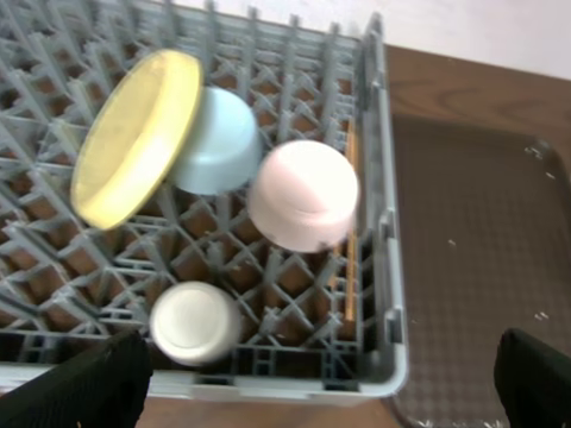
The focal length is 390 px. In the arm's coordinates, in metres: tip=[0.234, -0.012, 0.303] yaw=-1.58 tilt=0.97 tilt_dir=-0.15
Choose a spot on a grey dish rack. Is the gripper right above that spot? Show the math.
Grey dish rack: pixel (48, 283)
Spot straight below the gripper: (254, 398)
Offset right in the picture ≈ -0.202 m
Offset up in the picture ≈ 0.101 m
Picture right, in the arm's axes = (cos(yaw), sin(yaw)) = (cos(-1.58), sin(-1.58)) = (-0.009, -1.000)
Picture up, in the arm's axes = (-sin(yaw), cos(yaw)) = (1.000, -0.009)
Move = offset right · picture right + offset up · picture up = -0.202 · (-0.009, -1.000) + 0.101 · (1.000, -0.009) = (0.103, 0.201) m
Goal = tip + move = (0.234, -0.012) + (0.103, 0.201) = (0.337, 0.189) m
Length of the move = √(0.103² + 0.201²) = 0.226 m
Lined up (within 0.02 m)? 0.226 ≥ 0.02, so no
